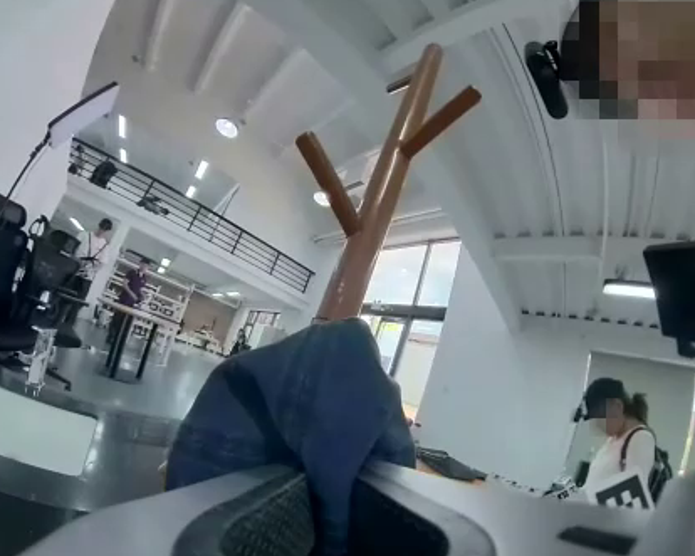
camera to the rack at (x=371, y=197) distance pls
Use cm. 24.4 centimetres.
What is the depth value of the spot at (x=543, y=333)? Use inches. It's about 127.1 inches away.
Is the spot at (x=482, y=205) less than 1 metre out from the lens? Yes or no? no
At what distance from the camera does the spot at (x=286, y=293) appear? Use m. Approximately 6.448 metres.
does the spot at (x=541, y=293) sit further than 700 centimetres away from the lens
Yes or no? no
